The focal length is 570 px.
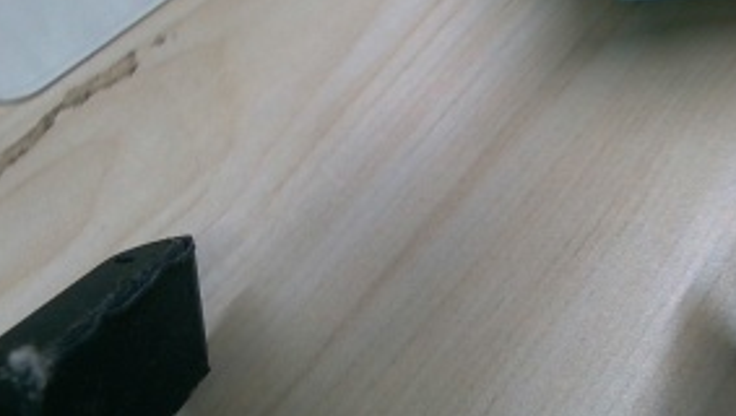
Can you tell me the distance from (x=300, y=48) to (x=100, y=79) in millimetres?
42

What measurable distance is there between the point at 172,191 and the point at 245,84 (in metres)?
0.027

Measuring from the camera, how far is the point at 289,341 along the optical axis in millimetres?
99

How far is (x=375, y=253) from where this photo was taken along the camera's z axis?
10.4 centimetres

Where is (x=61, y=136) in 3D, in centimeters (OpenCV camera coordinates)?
(-6.1, -1.4, 12.0)

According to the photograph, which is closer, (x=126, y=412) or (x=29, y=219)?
(x=126, y=412)

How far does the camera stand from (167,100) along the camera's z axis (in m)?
0.122

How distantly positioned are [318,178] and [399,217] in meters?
0.018

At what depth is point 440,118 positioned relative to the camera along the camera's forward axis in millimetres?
114

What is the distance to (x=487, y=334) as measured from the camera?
0.314 ft

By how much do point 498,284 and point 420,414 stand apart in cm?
2.6

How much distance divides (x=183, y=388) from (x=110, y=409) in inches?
0.60

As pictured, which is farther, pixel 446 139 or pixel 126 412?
pixel 446 139

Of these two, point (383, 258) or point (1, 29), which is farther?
point (1, 29)

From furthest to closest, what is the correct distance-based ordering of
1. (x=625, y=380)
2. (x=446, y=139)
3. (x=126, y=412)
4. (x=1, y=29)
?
(x=1, y=29) → (x=446, y=139) → (x=625, y=380) → (x=126, y=412)

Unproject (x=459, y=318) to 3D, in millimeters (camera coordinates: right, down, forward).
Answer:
(16, 19, 97)

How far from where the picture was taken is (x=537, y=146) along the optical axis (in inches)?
4.31

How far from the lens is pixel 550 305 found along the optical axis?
0.317 feet

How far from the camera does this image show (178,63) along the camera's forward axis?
0.411 ft

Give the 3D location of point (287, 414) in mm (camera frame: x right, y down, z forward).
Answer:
(-13, 34, 94)

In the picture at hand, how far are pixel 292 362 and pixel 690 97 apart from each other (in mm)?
94

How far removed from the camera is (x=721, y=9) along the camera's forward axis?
4.68 inches

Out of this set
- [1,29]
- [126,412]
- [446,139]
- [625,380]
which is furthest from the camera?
[1,29]
